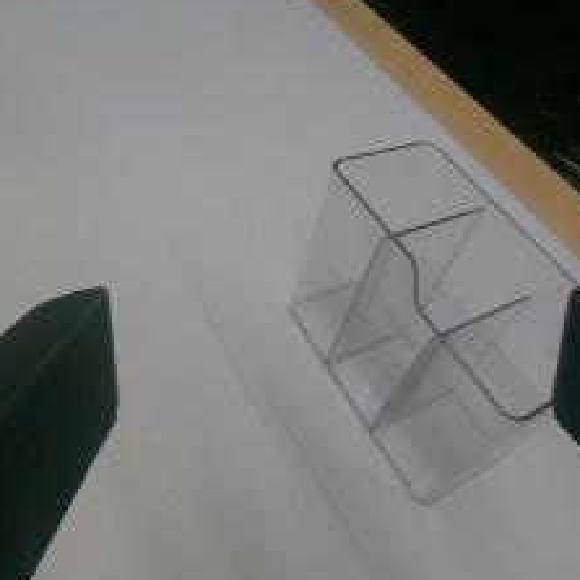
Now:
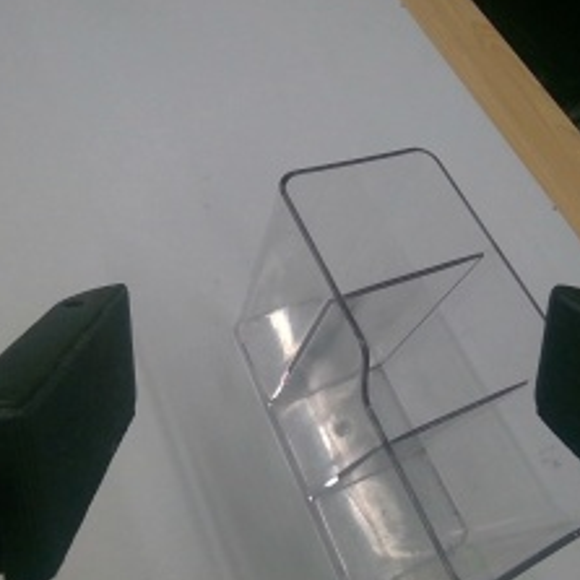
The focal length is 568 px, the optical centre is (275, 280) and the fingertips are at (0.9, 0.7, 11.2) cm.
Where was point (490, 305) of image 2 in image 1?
[499, 243]
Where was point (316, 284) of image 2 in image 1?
[362, 248]
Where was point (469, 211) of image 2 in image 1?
[470, 181]
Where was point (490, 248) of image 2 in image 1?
[489, 203]
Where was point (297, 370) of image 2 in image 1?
[346, 334]
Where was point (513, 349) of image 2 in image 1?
[520, 272]
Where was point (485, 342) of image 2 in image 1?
[500, 267]
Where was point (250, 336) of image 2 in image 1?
[303, 314]
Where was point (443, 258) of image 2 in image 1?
[458, 210]
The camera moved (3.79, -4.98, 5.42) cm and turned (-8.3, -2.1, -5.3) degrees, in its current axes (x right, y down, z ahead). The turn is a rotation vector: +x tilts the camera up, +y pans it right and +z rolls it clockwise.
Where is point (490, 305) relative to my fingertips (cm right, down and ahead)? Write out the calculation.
In image 1: (499, 243)
Lens distortion: small
Corrected for the turn = (499, 243) rotated by (8.3, 2.1, 5.3) degrees = (534, 181)
Shift in y = 181 - 305 = -124 px
Pixels from centre = 181 - 280 = -99 px
Depth = (focal length * move down - pixels from centre * move ahead) / shift = (568 * (-4.98) - (-99) * 5.42) / (-124) = (-2828.64 - (-536.58)) / (-124) = -2292.06 / (-124) = 18.5 cm
Right of the camera = (x - centre x) * depth / focal length = (490 - 275) * 18.5 / 568 = 7.0 cm
Down from the camera = (y - centre y) * depth / focal length = (305 - 280) * 18.5 / 568 = 0.8 cm
Offset = (right, down, depth) - fingertips = (7.0, 0.8, 18.5) - (0.9, 0.7, 11.2) = (6.1, 0.1, 7.3) cm
If I closed now, would that point be between the fingertips? no
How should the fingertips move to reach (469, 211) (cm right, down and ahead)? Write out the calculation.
In image 1: (470, 181)
Lens distortion: small
Corrected for the turn = (470, 181) rotated by (8.3, 2.1, 5.3) degrees = (514, 112)
Shift in y = 112 - 211 = -99 px
Pixels from centre = 112 - 280 = -168 px
Depth = (focal length * move down - pixels from centre * move ahead) / shift = (568 * (-4.98) - (-168) * 5.42) / (-99) = (-2828.64 - (-910.56)) / (-99) = -1918.08 / (-99) = 19.4 cm
Right of the camera = (x - centre x) * depth / focal length = (469 - 275) * 19.4 / 568 = 6.6 cm
Down from the camera = (y - centre y) * depth / focal length = (211 - 280) * 19.4 / 568 = -2.4 cm
Offset = (right, down, depth) - fingertips = (6.6, -2.4, 19.4) - (0.9, 0.7, 11.2) = (5.7, -3.1, 8.2) cm
If I closed now, would that point be between the fingertips? no
